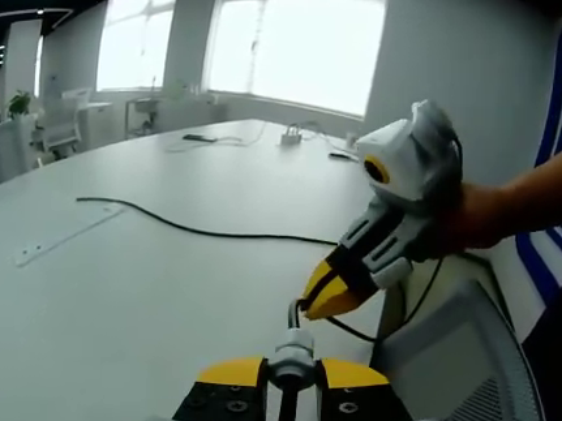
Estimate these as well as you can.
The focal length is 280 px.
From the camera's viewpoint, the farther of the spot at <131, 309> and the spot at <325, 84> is the spot at <325, 84>.
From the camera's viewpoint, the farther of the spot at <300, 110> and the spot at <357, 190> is the spot at <300, 110>.
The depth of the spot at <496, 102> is 1.67 metres.
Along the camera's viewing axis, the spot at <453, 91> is 1.84 metres out.
